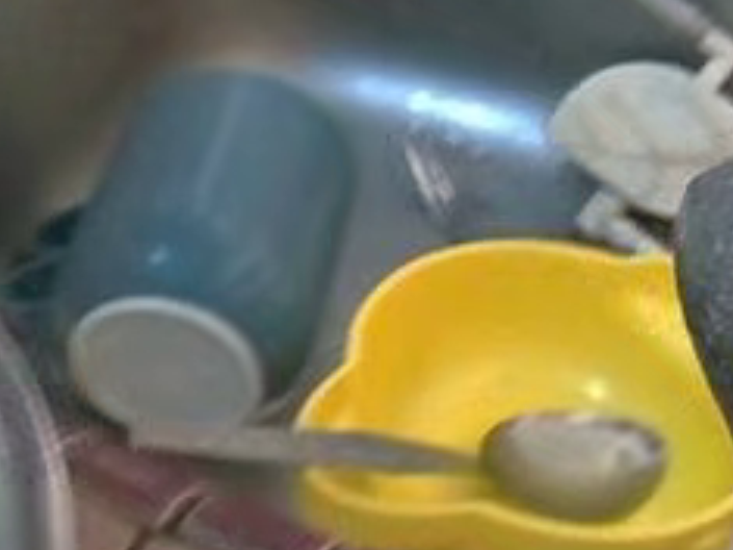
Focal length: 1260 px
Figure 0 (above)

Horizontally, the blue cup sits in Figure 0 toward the left.
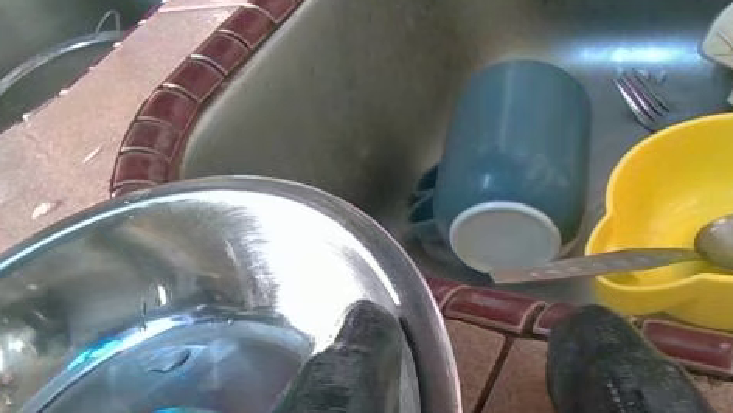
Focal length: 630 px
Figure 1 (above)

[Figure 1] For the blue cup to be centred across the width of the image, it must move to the left.
